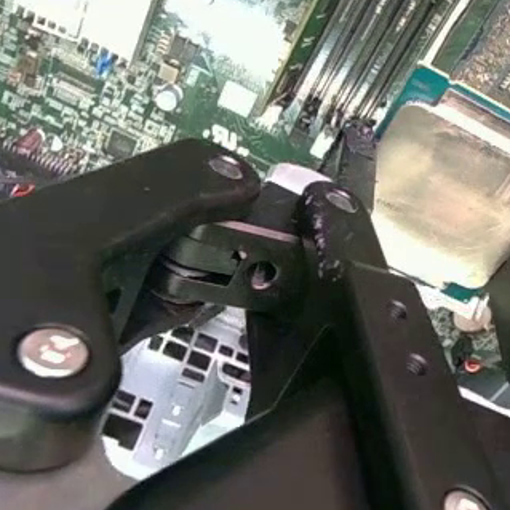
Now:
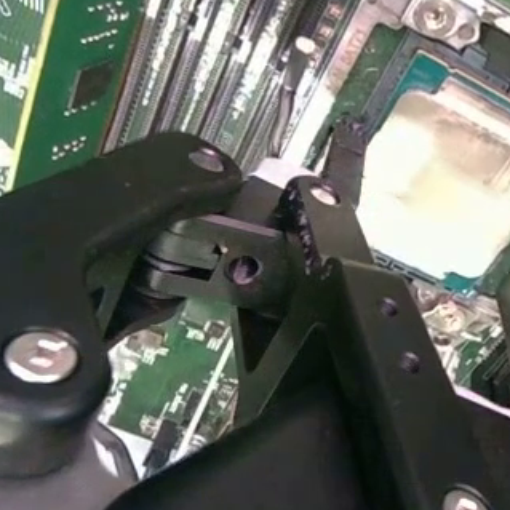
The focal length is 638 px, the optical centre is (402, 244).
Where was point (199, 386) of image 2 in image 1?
hidden
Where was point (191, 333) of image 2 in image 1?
hidden
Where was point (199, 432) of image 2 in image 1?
hidden
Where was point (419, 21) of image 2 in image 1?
out of view
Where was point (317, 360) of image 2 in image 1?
on the gripper
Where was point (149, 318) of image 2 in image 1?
on the gripper
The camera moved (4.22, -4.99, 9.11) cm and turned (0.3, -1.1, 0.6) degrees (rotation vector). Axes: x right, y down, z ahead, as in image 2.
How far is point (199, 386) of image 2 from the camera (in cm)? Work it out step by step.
Same point in image 1: hidden, so can't triangulate
Estimated depth ≈ 20.7 cm
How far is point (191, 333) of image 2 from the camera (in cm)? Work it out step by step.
Same point in image 1: hidden, so can't triangulate
Estimated depth ≈ 19.3 cm
